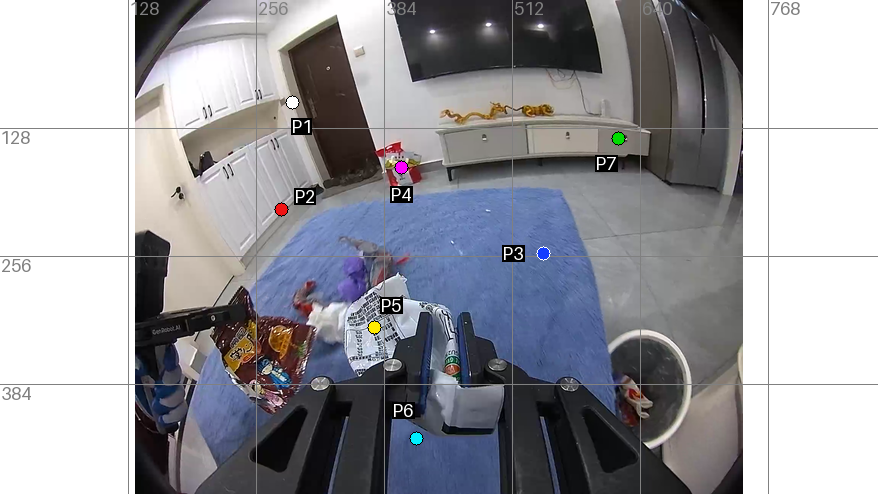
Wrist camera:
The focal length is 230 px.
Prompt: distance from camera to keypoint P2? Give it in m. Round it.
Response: 2.00 meters

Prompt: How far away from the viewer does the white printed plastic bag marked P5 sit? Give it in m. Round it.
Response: 0.13 meters

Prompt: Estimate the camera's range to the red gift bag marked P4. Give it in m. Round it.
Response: 1.74 meters

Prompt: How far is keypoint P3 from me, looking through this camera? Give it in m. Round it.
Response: 0.27 meters

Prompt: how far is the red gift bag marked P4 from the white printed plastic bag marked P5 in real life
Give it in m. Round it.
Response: 1.80 meters

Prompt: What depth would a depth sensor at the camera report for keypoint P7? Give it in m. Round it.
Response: 1.28 meters

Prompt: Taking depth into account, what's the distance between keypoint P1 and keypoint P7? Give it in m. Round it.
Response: 3.26 meters

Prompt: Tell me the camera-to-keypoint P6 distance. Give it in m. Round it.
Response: 0.15 meters

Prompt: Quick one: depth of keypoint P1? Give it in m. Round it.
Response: 1.79 meters

